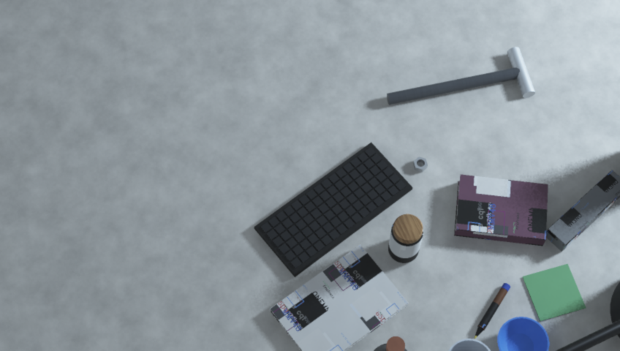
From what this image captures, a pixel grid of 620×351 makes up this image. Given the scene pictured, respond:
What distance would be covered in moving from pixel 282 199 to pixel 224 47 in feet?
1.24

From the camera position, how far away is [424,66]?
235.8 centimetres

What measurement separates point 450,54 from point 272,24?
0.39 meters

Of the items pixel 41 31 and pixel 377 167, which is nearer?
pixel 377 167

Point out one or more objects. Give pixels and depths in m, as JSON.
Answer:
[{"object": "hammer", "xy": [471, 82], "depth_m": 2.314}, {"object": "box", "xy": [585, 211], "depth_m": 2.176}]

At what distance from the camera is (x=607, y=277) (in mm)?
2158

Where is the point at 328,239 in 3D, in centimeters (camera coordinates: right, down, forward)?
(3.6, 12.5, 217.1)

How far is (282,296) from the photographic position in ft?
7.02

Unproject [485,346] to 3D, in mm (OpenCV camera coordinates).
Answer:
(315, 309, 2001)

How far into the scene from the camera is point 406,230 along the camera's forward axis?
6.803 feet

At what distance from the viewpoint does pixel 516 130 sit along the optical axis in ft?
7.53

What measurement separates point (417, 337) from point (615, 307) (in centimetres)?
37.6

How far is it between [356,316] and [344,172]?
11.90 inches

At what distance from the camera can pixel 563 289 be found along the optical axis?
214.3 centimetres

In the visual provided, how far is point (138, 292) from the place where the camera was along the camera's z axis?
2.14 m

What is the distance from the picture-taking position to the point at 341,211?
2.20 meters

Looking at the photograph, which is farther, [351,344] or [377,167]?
[377,167]
